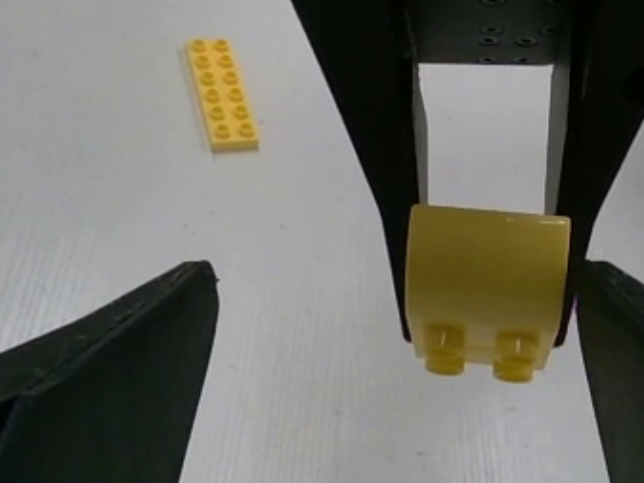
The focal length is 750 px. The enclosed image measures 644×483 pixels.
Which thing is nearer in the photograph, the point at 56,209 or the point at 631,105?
the point at 631,105

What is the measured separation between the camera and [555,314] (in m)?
0.15

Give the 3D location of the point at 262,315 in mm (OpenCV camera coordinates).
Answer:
(-33, 43, 446)

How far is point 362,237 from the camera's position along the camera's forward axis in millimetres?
492

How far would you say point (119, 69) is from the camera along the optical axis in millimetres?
525

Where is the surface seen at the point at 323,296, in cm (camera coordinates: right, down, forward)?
(0.2, 3.3, 46.0)

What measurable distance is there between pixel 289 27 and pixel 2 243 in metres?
0.27

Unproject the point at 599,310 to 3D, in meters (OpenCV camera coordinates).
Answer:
(0.048, 0.012, 0.125)

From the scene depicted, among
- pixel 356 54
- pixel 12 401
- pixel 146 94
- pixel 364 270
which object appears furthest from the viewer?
pixel 146 94

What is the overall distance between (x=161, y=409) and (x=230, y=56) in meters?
0.44

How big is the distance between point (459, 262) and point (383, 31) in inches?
1.88

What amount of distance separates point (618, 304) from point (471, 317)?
1.72 inches

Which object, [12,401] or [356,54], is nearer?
[12,401]

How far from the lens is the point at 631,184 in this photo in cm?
57.8

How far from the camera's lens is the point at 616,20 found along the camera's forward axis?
130 mm

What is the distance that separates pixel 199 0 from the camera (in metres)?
0.58

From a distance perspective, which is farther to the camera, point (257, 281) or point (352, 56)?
point (257, 281)

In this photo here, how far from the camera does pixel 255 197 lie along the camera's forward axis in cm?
49.0

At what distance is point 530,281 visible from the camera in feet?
0.48

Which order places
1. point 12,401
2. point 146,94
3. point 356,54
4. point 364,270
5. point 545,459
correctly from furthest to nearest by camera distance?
point 146,94 → point 364,270 → point 545,459 → point 356,54 → point 12,401

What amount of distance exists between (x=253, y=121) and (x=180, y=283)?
0.39 metres

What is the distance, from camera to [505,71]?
61.8 cm

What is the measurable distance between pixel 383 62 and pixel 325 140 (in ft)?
1.27
